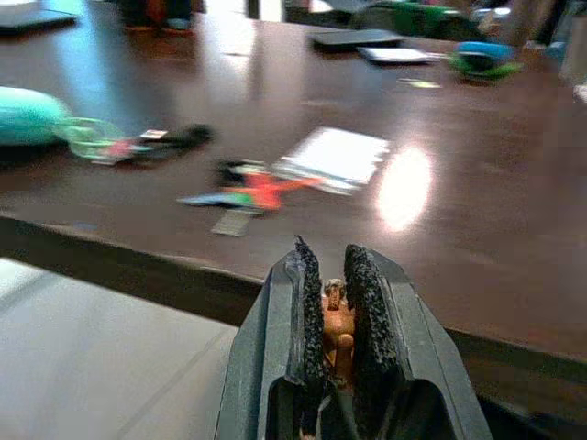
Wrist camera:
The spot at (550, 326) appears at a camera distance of 17.7 cm.
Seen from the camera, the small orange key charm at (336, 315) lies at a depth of 9.2 cm.
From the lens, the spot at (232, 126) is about 35.5 cm away.
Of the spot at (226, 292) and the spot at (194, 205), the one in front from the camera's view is the spot at (226, 292).
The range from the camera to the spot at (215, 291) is 20.3 cm.
